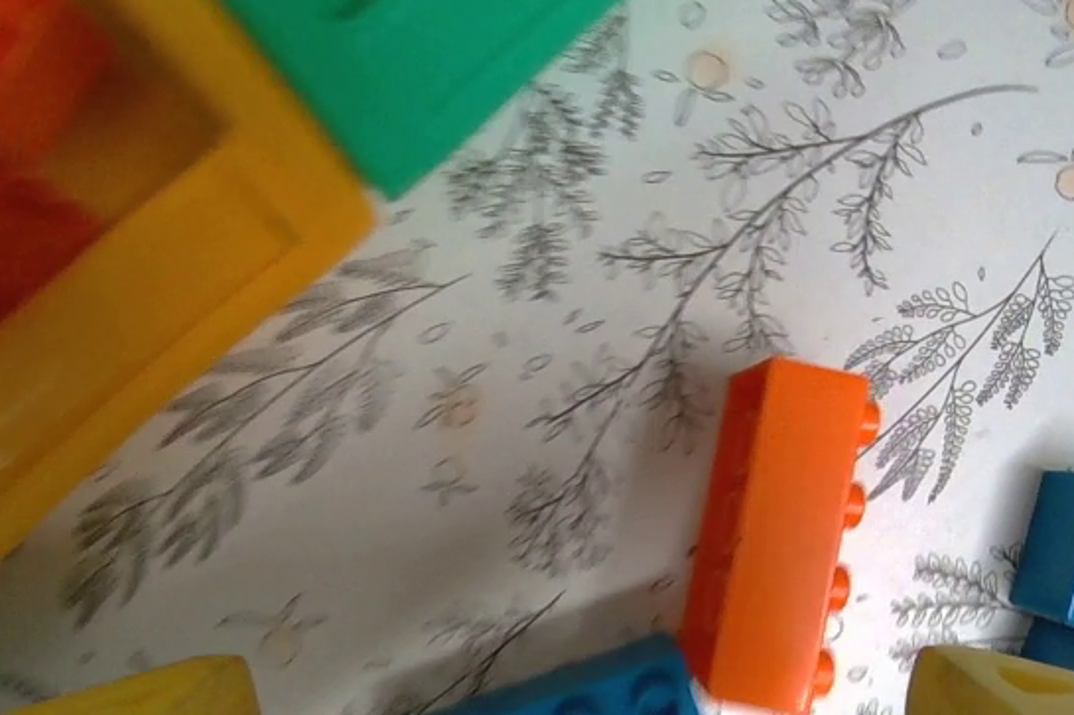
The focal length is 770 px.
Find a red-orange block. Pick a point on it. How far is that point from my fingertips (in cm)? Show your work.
Where the fingertips would meet: at (581, 685), depth ~ 9.4 cm
Red-orange block: at (799, 422), depth ~ 14.0 cm
Ahead = object depth - fingertip depth = 14.0 - 9.4 = 4.6 cm
Right of the fingertips ~ 4.1 cm
Down from the fingertips ~ -3.1 cm
Straight-line distance = sqrt(ahead**2 + right**2 + down**2) = sqrt(4.6**2 + 4.1**2 + (-3.1)**2) = 6.9 cm
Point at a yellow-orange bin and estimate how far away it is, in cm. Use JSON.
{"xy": [219, 188], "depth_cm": 12.7}
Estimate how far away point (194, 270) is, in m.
0.131
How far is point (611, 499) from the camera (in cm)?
16.9
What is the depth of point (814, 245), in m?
0.174
